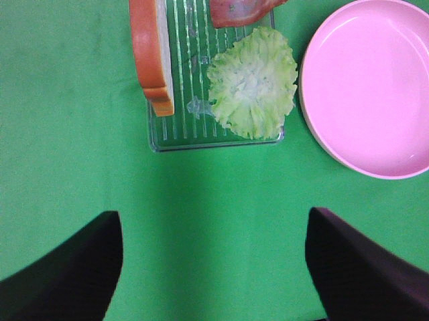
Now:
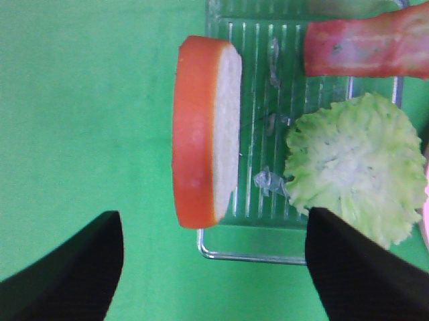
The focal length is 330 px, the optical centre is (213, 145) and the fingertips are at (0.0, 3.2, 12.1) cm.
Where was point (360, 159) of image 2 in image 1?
[258, 75]
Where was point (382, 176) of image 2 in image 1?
[272, 78]
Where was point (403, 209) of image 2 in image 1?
[287, 89]
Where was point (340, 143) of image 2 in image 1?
[244, 70]
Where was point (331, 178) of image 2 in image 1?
[242, 97]
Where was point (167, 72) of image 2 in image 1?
[110, 31]
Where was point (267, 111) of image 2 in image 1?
[190, 54]
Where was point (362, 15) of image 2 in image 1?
out of view
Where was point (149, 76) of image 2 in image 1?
[94, 34]
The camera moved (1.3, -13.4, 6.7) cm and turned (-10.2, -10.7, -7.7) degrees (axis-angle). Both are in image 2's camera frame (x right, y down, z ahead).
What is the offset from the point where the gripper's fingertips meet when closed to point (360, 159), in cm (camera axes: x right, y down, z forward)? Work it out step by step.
Match in image 1: (258, 75)
Lens distortion: small
With the camera's turn undone = (258, 75) rotated by (10.2, 10.7, 7.7) degrees = (342, 17)
Disparity in y = 17 − 159 = -142 px
Pixels from centre = 17 − 145 = -128 px
Depth = (focal length × move down − pixels from centre × move ahead) / disparity = (330 × (-13.4) − (-128) × 6.7) / (-142) = (-4422 − (-857.6)) / (-142) = -3564.4 / (-142) = 25.1 cm
Right of the camera = (x − centre x) × depth / focal length = (360 − 213) × 25.1 / 330 = 11.2 cm
Down from the camera = (y − centre y) × depth / focal length = (159 − 145) × 25.1 / 330 = 1.1 cm
Offset = (right, down, depth) − fingertips = (11.2, 1.1, 25.1) − (0.0, 3.2, 12.1) = (11.2, -2.1, 13.0) cm
Is that point where the fingertips would close? no
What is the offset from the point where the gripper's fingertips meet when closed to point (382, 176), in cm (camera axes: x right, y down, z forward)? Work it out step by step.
Match in image 1: (272, 78)
Lens distortion: small
With the camera's turn undone = (272, 78) rotated by (10.2, 10.7, 7.7) degrees = (358, 22)
Disparity in y = 22 − 176 = -154 px
Pixels from centre = 22 − 145 = -123 px
Depth = (focal length × move down − pixels from centre × move ahead) / disparity = (330 × (-13.4) − (-123) × 6.7) / (-154) = (-4422 − (-824.1)) / (-154) = -3597.9 / (-154) = 23.4 cm
Right of the camera = (x − centre x) × depth / focal length = (382 − 213) × 23.4 / 330 = 12.0 cm
Down from the camera = (y − centre y) × depth / focal length = (176 − 145) × 23.4 / 330 = 2.2 cm
Offset = (right, down, depth) − fingertips = (12.0, 2.2, 23.4) − (0.0, 3.2, 12.1) = (12.0, -1.0, 11.3) cm
Is that point where the fingertips would close? no
